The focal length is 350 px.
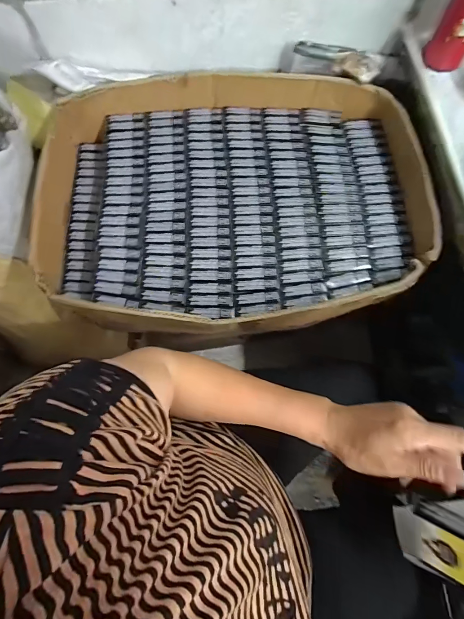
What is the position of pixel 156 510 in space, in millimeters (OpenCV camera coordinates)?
(-48, 121, 227)

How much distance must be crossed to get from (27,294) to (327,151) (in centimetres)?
63.3

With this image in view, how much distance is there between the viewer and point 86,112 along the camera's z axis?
1.873ft

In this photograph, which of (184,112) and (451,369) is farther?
(451,369)

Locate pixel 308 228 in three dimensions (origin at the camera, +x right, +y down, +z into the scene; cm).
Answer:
(12.2, -13.7, 56.4)

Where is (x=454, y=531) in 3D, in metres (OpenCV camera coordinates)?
(0.177, 0.174, 0.320)

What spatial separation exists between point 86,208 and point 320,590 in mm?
880

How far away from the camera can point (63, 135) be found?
53.2 cm

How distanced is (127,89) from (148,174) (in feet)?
0.518

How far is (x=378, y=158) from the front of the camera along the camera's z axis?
1.958 feet

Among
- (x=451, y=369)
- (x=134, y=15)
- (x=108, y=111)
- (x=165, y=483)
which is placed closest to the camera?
(x=165, y=483)

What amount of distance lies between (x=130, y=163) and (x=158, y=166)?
0.163 ft

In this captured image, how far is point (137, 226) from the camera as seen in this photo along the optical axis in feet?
1.789

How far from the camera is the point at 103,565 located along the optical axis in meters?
0.181

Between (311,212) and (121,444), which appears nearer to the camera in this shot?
(121,444)

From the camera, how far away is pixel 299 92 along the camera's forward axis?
59.6 cm

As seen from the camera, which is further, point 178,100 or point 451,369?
point 451,369

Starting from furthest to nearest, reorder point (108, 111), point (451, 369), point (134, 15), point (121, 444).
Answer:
point (451, 369), point (108, 111), point (134, 15), point (121, 444)

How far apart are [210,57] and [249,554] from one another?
2.311 feet

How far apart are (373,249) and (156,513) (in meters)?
0.477

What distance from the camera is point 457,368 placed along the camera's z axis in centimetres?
99.1

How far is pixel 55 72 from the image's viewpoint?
53.4cm

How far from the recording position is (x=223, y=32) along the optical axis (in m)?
0.525
